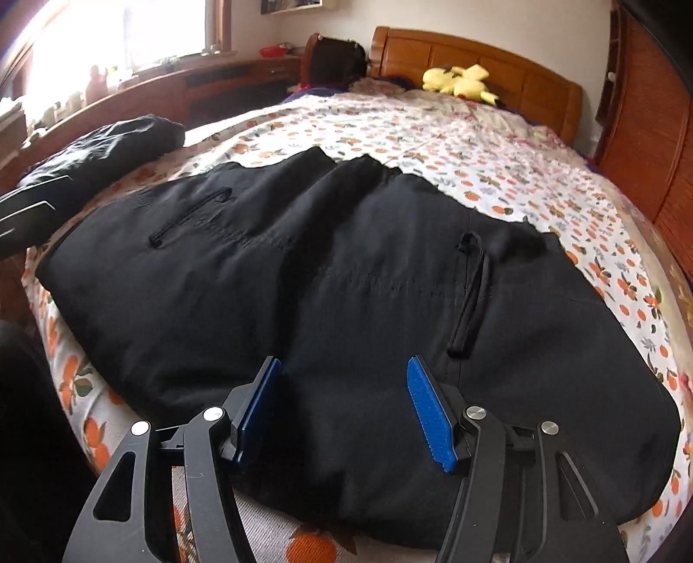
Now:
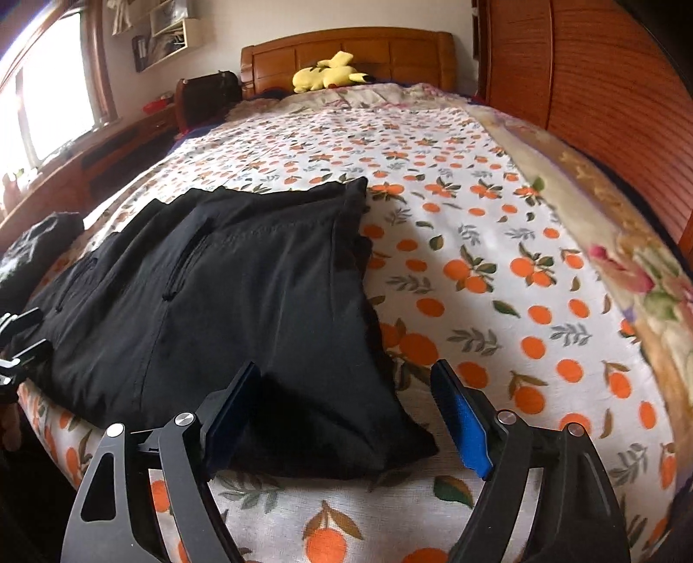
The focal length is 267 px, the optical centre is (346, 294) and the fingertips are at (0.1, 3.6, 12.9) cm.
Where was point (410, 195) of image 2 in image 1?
[584, 271]
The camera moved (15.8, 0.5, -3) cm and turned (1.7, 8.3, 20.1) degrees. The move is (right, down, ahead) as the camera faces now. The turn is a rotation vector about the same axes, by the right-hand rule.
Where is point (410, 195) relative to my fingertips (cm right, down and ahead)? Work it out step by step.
Match in image 1: (584, 271)
Lens distortion: too large to triangulate
Depth by eye ≈ 31.1 cm
Right of the camera ≈ 8.0 cm
Down from the camera ≈ -12.4 cm
Offset = (right, down, depth) - fingertips = (8.0, -12.4, 31.1) - (0.1, 3.6, 12.9) = (7.9, -16.0, 18.2) cm
Is that point where the fingertips would close? no
